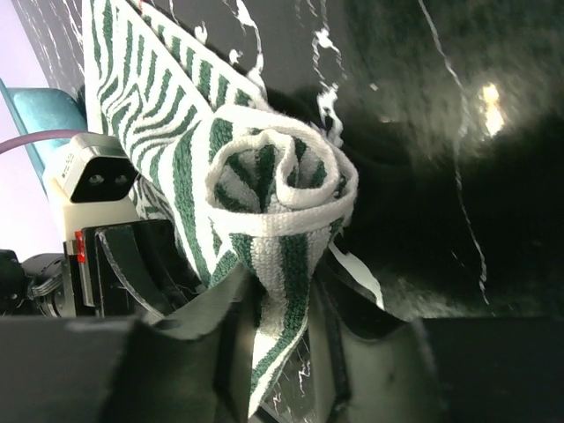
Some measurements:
In this image, the depth of the surface at (204, 29) is roughly 16 cm.
Measured from the camera, the closer of the surface at (509, 291) and the surface at (299, 344) is the surface at (509, 291).
The direct distance between the surface at (204, 29) and the surface at (302, 80) works out to 7 cm.
Of the surface at (111, 169) and the surface at (399, 112), the one sitting further away is the surface at (111, 169).
